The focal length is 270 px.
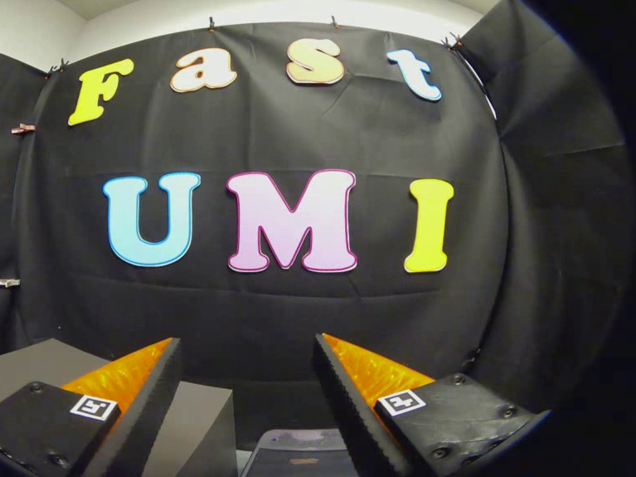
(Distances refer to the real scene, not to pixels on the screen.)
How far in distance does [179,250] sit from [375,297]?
615mm

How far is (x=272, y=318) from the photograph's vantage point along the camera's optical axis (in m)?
0.763

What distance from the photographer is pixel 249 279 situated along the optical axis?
750 millimetres

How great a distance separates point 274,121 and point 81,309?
1032mm

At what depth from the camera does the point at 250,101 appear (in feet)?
2.351

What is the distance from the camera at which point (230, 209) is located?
73.1cm

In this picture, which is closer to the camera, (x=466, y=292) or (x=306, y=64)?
(x=306, y=64)

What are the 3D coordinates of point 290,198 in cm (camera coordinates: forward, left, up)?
(75.0, 7.6, 12.9)

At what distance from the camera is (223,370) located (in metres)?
0.748

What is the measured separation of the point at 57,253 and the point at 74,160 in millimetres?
412

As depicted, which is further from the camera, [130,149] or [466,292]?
[466,292]

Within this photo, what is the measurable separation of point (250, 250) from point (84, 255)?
600mm

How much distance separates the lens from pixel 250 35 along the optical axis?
69.3 cm

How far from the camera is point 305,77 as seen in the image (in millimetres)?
731

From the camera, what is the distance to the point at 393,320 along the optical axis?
80.5 centimetres

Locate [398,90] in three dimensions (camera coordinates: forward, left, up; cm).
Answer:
(77.0, -32.4, 57.0)

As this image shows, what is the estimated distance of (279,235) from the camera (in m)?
0.752

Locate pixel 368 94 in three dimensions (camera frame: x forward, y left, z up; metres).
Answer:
(0.759, -0.203, 0.536)

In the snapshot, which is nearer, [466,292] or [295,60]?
[295,60]

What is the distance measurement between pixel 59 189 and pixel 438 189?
132.8 centimetres

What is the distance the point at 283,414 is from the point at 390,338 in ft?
1.638
